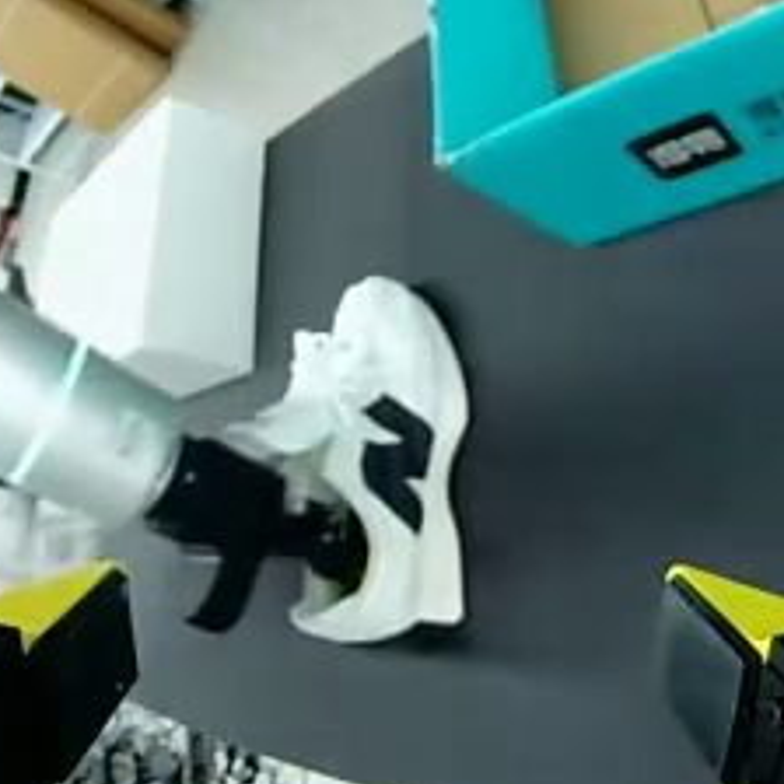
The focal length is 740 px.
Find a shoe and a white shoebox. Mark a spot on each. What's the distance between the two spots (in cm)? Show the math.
Shoe: at (369, 418), depth ≈ 53.1 cm
White shoebox: at (159, 236), depth ≈ 74.3 cm
Offset across the image ≈ 27.6 cm
Depth offset = 74.3 − 53.1 = 21.2 cm
Distance = √(offset across the image² + depth offset²) = √(27.6² + 21.2²) = 34.8 cm
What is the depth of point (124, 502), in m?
0.402
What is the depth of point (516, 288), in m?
0.565
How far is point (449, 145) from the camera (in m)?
0.434
